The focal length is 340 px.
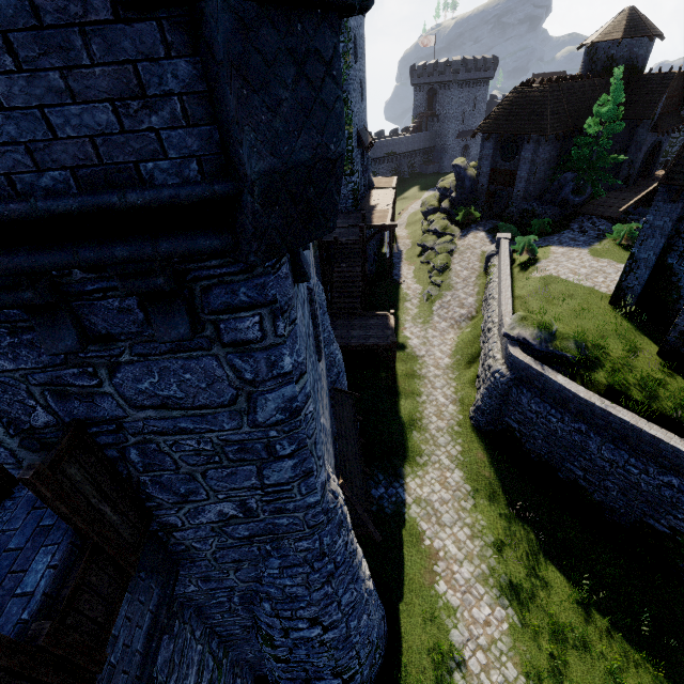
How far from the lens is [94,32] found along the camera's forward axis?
5.56 feet

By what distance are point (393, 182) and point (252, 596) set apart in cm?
3761

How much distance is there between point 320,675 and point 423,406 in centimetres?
1266

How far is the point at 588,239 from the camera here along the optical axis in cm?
2481

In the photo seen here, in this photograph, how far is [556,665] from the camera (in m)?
10.6

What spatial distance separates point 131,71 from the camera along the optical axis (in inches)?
70.6

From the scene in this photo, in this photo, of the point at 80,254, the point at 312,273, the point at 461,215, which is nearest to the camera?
the point at 80,254

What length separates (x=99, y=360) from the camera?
11.1 feet

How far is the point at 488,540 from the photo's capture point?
13.6 m

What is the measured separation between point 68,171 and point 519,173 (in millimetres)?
35864

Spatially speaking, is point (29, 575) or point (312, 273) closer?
point (29, 575)

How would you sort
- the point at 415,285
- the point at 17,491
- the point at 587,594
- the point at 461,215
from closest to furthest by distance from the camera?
1. the point at 17,491
2. the point at 587,594
3. the point at 415,285
4. the point at 461,215

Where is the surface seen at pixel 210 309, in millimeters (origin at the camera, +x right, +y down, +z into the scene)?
(-1225, -303, 3174)

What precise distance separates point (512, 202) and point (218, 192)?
1416 inches

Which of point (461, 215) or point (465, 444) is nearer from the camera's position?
point (465, 444)

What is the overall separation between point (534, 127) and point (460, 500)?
2954 cm

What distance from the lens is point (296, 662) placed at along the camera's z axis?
26.8ft

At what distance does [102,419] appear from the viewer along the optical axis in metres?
3.86

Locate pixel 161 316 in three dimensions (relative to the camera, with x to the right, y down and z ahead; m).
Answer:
(-1.60, -0.22, 3.04)

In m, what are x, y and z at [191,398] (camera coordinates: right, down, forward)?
(-1.67, 0.62, 3.79)

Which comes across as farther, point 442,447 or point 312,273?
point 442,447

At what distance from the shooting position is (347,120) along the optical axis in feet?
82.7

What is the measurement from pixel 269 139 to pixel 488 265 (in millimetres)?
27331
